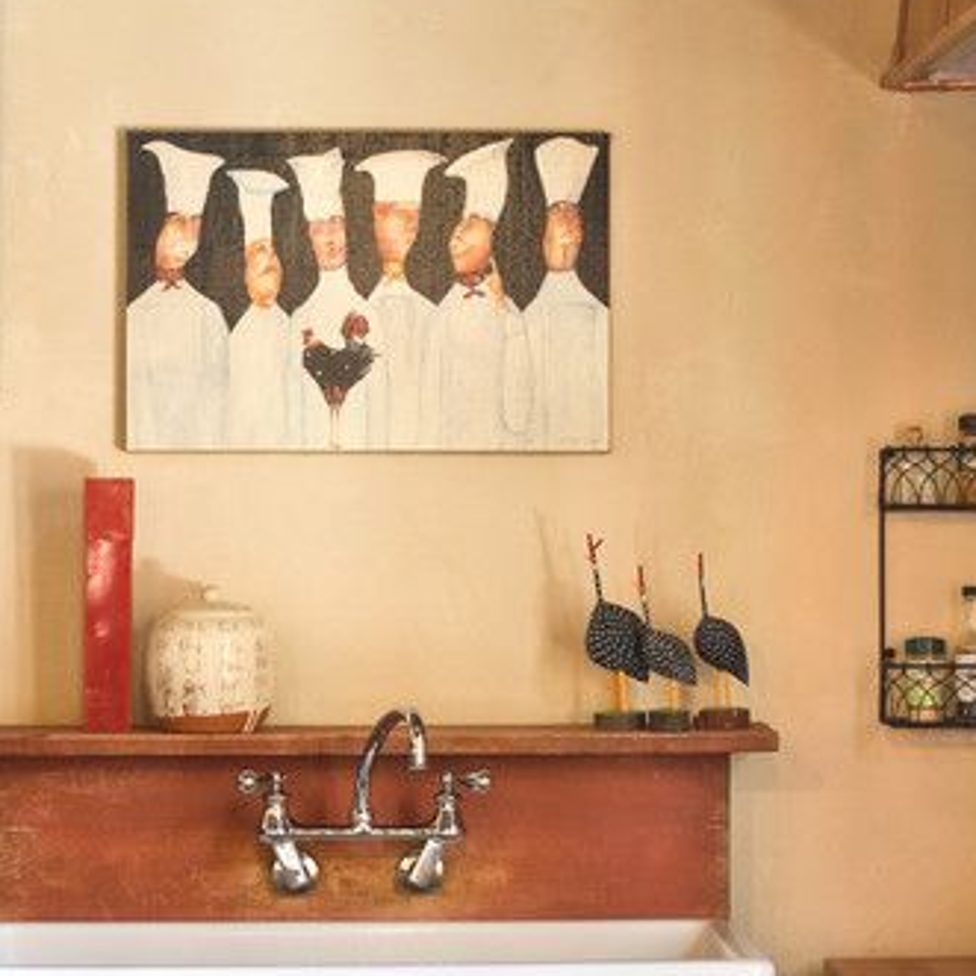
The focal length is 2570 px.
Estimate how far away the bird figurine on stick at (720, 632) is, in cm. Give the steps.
Endpoints: (700, 553), (721, 728)
True size: about 23.5 cm
Size in the image = sqrt((721 - 700)^2 + (728 - 553)^2) = 176 px
Distance = focal length * true size / size in the image = 2570 * 23.5 / 176 = 343.2 cm
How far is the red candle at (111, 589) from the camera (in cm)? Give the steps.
Endpoints: (108, 474), (106, 732)
True size: about 33.8 cm
Size in the image = sqrt((108 - 106)^2 + (732 - 474)^2) = 258 px
Distance = focal length * true size / size in the image = 2570 * 33.8 / 258 = 336.7 cm
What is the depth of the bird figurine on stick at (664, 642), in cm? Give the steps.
Endpoints: (641, 563), (652, 728)
True size: about 21.9 cm
Size in the image = sqrt((652 - 641)^2 + (728 - 563)^2) = 165 px
Distance = focal length * true size / size in the image = 2570 * 21.9 / 165 = 341.1 cm
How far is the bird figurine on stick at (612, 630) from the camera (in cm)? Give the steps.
Endpoints: (598, 540), (598, 726)
True size: about 24.6 cm
Size in the image = 726 - 540 = 186 px
Distance = focal length * true size / size in the image = 2570 * 24.6 / 186 = 339.9 cm
